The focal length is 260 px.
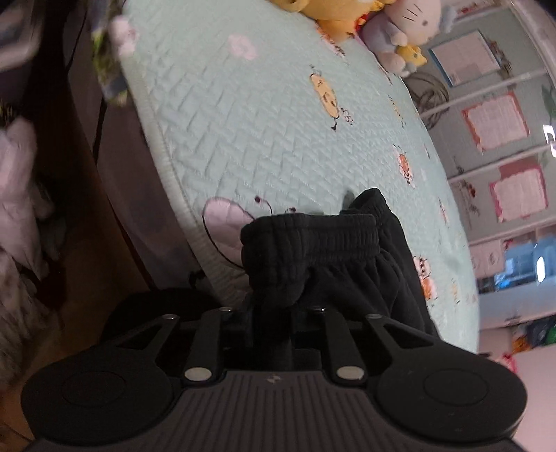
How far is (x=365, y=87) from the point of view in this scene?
0.591 m

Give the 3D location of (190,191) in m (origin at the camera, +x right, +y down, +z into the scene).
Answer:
(-0.064, -0.033, 0.186)

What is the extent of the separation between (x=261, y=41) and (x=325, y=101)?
0.149 metres

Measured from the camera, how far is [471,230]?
2.008 meters

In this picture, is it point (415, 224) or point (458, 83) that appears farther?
point (458, 83)

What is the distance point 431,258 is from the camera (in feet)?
2.000

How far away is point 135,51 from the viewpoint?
16.7 cm

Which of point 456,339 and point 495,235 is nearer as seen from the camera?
point 456,339

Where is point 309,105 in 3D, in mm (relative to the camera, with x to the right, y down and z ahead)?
(52, -193, 346)

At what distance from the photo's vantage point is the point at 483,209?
6.104 feet

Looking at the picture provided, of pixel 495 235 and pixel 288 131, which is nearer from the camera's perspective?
pixel 288 131

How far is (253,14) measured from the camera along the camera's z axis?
0.315 m

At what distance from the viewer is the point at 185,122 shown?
194 mm

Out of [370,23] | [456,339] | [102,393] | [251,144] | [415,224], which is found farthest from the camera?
[370,23]

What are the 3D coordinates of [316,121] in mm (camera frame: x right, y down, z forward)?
(60, -164, 343)

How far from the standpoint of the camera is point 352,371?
58mm

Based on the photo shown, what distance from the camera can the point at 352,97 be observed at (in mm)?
485

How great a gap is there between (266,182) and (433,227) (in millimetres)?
692

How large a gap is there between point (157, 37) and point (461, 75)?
259.7 cm

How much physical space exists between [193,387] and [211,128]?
0.687ft

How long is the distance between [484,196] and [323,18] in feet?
7.521

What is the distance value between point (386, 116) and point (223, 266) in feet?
2.219

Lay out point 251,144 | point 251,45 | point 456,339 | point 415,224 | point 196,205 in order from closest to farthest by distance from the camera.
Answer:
point 196,205 → point 251,144 → point 251,45 → point 415,224 → point 456,339
